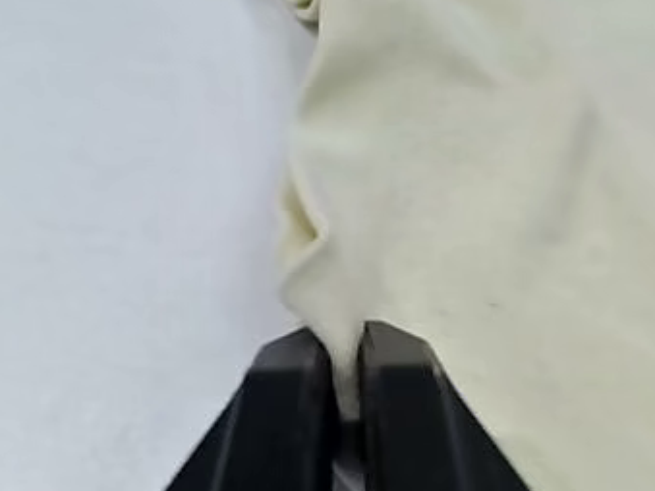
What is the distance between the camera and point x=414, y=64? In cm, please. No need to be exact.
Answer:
Somewhere near 13 centimetres.
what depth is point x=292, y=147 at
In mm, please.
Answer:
I'd say 122 millimetres.
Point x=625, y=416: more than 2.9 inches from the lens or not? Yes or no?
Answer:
yes
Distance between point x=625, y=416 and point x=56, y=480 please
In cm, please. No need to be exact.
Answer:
I'd say 10 centimetres.
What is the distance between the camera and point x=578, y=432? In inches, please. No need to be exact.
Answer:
The depth is 4 inches.
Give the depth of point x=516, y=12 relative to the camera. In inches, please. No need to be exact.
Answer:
6 inches, roughly.
